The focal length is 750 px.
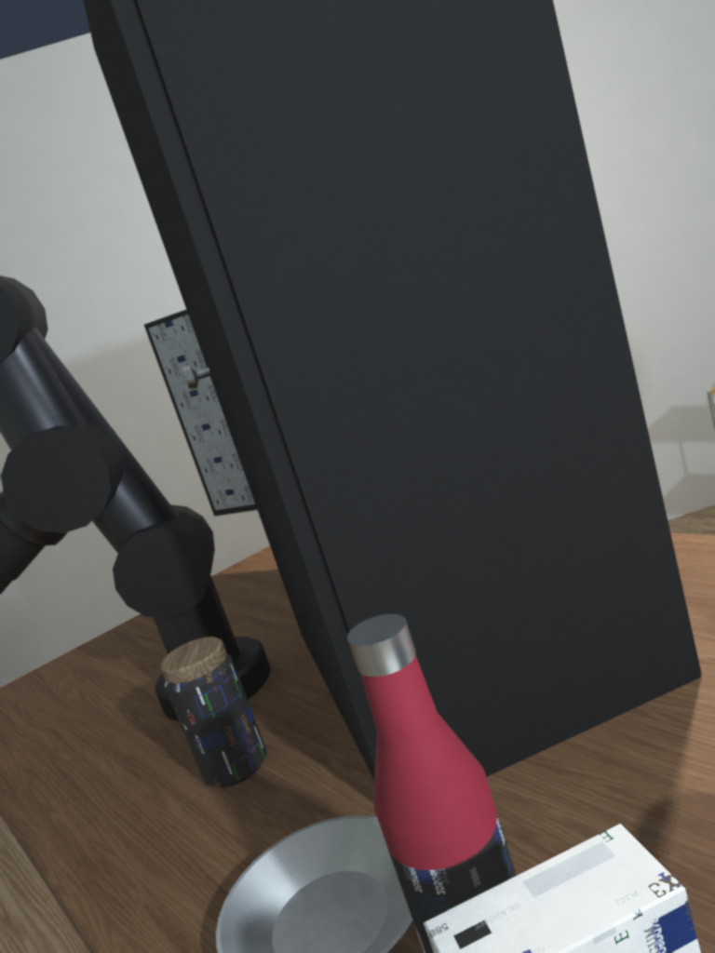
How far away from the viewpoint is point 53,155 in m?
2.767

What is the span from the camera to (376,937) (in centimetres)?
47.3

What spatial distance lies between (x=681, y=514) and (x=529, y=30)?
124.04 inches

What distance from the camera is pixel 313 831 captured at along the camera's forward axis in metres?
0.561

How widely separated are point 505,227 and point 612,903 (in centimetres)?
42.1

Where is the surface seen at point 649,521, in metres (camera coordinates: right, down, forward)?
(0.232, 0.036, 0.596)

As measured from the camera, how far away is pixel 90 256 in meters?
2.850

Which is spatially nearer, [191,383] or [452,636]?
[452,636]

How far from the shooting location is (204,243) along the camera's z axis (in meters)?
0.485

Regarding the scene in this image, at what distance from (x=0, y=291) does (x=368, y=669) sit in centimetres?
57.1

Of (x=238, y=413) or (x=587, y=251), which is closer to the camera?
(x=587, y=251)

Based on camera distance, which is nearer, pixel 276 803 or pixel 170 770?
pixel 276 803

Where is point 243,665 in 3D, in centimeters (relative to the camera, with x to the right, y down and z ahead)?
(-12.9, 21.4, 84.5)

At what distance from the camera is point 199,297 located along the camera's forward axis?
599 millimetres

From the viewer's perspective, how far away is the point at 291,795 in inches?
25.52

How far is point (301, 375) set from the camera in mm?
508

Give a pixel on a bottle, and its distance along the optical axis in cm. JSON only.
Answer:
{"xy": [425, 783], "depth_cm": 36.0}

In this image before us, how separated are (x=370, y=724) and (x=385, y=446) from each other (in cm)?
21.3
